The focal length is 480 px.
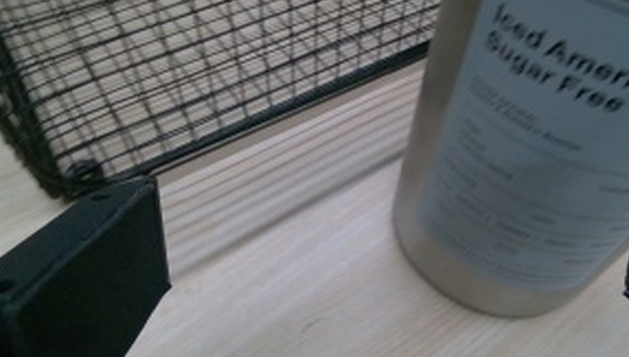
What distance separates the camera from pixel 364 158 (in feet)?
0.742

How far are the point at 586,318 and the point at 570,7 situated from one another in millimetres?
136

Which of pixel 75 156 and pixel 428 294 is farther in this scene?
pixel 75 156

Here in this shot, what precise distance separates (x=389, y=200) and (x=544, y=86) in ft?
0.372

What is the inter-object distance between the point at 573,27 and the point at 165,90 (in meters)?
0.203

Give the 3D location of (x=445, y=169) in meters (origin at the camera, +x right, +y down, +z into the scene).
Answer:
(0.041, -0.003, 0.146)

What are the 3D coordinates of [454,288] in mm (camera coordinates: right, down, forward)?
(53, 41, 177)

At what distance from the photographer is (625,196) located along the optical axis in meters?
0.118

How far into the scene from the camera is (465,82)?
124 mm

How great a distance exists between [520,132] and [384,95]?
0.140 m

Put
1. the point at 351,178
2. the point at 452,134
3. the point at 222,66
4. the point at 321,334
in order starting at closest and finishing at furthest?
the point at 452,134 → the point at 321,334 → the point at 351,178 → the point at 222,66

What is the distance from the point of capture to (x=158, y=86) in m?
0.251

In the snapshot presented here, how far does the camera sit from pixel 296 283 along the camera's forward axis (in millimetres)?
189

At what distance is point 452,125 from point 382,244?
3.07 inches

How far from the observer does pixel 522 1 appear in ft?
0.322

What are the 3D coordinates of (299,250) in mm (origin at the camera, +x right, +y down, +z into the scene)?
(-6, 30, 197)

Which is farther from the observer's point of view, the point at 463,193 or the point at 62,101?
the point at 62,101

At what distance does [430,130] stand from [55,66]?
0.211 m

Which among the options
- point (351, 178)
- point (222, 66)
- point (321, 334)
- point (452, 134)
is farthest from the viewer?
point (222, 66)

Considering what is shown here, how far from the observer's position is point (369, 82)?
0.847 feet

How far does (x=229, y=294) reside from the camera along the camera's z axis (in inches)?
7.33

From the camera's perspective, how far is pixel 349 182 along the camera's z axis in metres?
0.218

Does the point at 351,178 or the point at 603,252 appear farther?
the point at 351,178
